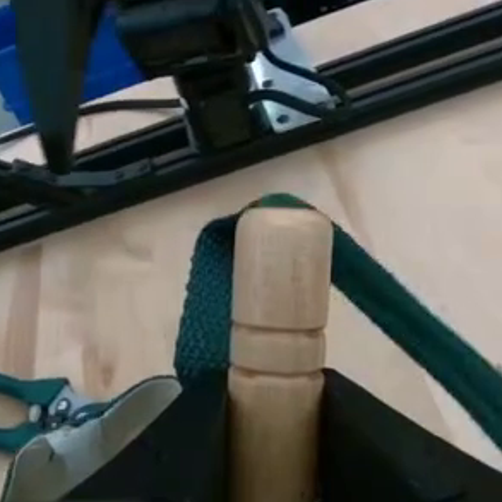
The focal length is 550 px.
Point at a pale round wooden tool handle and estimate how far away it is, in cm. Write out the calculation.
Location: (285, 235)
Edges: (230, 402), (318, 407)
Span in pixels = √((318 − 230)² + (407 − 402)²) = 88 px
Physical span ≈ 1.4 cm
Depth = focal length × physical span ÷ span in pixels = 550 × 1.4 ÷ 88 = 8.8 cm
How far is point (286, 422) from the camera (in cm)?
8.9
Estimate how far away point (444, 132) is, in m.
0.402
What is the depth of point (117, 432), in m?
0.113
